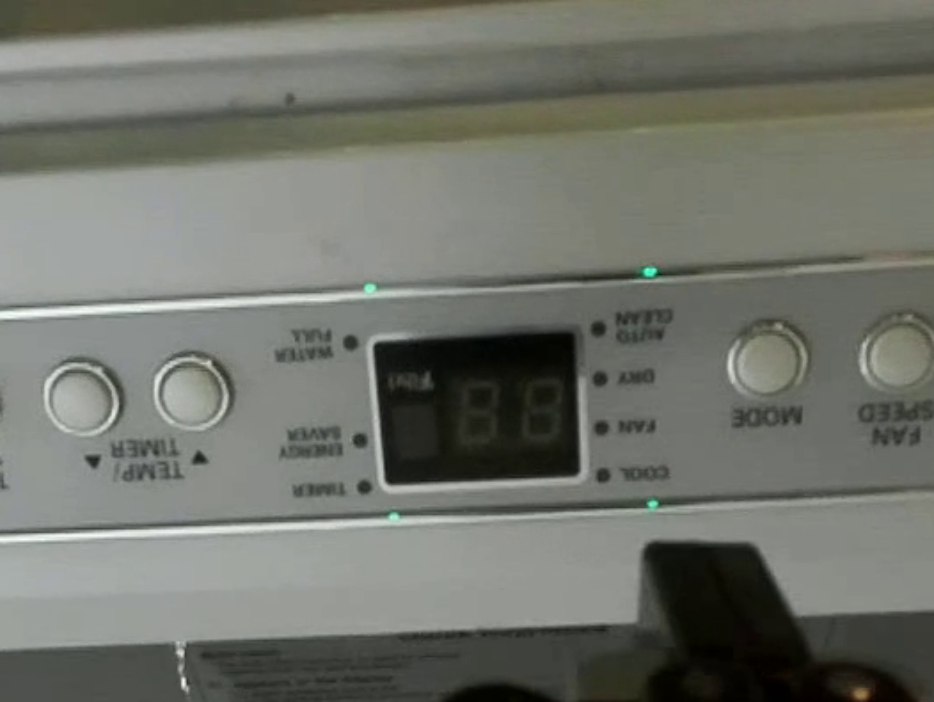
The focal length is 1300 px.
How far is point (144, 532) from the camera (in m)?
0.27
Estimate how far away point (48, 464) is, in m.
0.27
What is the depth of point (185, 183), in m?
0.25
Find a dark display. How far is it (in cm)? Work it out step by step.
Position in the image: (476, 395)
Opposite edges: (381, 414), (578, 404)
Span in pixels = sqrt((578 - 381)^2 + (414 - 404)^2) = 197 px
Real span: about 3.9 cm
Distance = focal length * real span / span in pixels = 1300 * 3.9 / 197 = 25.7 cm
